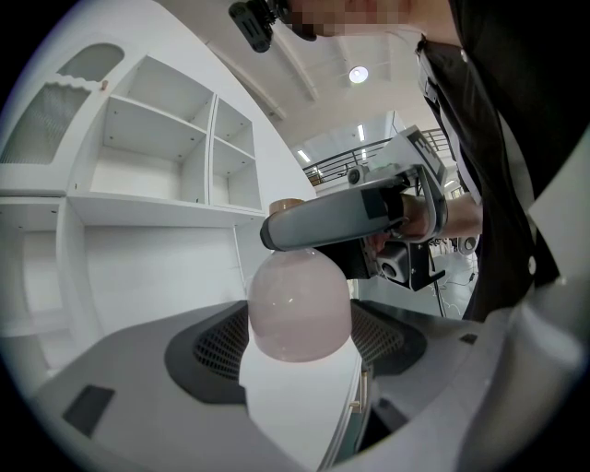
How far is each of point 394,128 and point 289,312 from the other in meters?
5.897

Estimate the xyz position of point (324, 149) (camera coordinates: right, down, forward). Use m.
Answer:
(0.908, -3.083, 4.344)

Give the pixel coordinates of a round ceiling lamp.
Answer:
[358,74]

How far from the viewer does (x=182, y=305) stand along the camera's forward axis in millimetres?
446

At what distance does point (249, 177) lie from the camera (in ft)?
2.259

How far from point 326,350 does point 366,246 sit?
117mm

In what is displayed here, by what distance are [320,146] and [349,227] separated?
5304mm

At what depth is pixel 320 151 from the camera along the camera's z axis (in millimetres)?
4394

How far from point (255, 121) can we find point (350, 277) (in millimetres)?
1697

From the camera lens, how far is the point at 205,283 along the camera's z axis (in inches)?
22.15

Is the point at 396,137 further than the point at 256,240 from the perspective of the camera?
No

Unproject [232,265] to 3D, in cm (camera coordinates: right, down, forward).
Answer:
(-36.9, 15.1, 72.9)

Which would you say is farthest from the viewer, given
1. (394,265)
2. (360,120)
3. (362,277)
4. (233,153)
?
(360,120)

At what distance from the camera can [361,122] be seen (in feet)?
11.015

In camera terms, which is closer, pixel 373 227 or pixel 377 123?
pixel 373 227

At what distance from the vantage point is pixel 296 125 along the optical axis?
3939 millimetres

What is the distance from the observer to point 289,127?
402.0 cm

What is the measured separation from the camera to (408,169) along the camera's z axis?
107 millimetres

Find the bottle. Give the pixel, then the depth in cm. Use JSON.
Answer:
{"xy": [300, 304], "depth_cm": 7.1}
